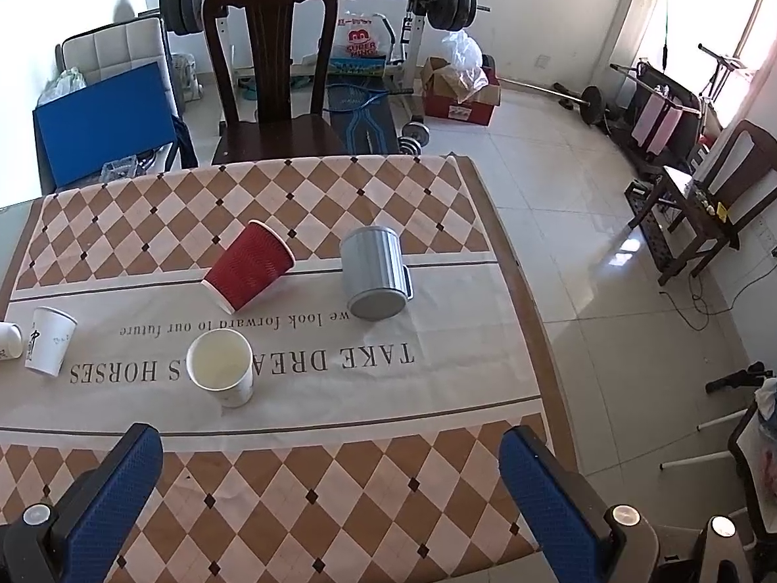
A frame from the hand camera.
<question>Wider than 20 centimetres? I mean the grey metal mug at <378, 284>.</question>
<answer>No</answer>
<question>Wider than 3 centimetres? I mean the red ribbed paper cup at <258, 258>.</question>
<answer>Yes</answer>
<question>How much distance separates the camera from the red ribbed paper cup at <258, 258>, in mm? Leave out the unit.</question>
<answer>534</answer>
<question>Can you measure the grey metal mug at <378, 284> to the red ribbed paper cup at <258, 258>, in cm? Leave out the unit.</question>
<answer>16.3</answer>
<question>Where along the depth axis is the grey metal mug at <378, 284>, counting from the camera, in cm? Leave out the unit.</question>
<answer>51.2</answer>
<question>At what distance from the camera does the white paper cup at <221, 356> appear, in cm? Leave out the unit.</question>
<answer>45.6</answer>
